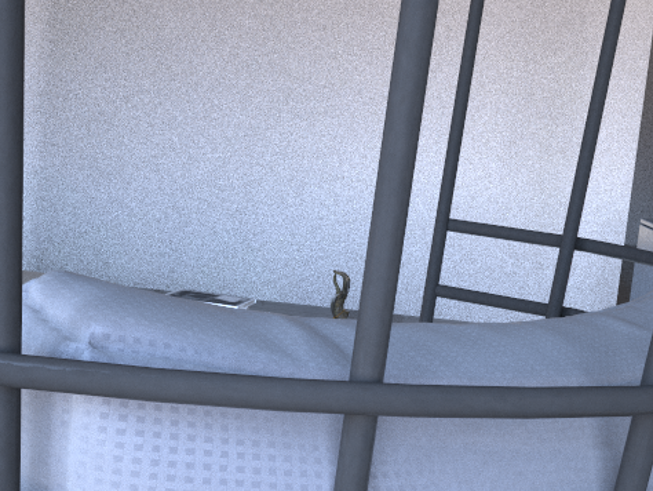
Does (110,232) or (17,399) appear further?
(110,232)

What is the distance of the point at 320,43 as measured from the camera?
6.92m

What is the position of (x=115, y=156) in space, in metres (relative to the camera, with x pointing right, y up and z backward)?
(-1.21, 0.51, -7.04)

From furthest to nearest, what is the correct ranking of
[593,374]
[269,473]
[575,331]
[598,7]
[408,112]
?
[598,7], [575,331], [593,374], [269,473], [408,112]

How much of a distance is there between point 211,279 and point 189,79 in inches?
45.2

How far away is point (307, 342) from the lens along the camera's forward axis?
0.47m

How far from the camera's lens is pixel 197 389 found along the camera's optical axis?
1.29 feet

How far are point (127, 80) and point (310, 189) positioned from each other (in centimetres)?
121

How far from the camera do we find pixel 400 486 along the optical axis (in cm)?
44

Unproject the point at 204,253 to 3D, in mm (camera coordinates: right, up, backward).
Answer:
(-705, -45, -7082)

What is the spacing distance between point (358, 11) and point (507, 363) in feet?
21.4

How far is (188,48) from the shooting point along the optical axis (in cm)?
696

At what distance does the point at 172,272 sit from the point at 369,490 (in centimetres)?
673

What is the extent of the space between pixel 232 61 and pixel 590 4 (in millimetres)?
2024

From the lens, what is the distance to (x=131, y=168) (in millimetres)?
7046

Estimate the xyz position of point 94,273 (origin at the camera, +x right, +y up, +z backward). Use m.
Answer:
(-1.35, -0.17, -7.13)

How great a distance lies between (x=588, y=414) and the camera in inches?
16.9

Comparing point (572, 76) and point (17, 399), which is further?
point (572, 76)

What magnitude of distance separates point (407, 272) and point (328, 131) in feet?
3.03

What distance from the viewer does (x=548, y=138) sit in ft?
22.7

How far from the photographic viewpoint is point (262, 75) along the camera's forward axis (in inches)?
274

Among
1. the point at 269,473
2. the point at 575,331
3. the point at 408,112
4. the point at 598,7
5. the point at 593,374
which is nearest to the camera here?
the point at 408,112

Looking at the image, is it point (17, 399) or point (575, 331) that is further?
point (575, 331)
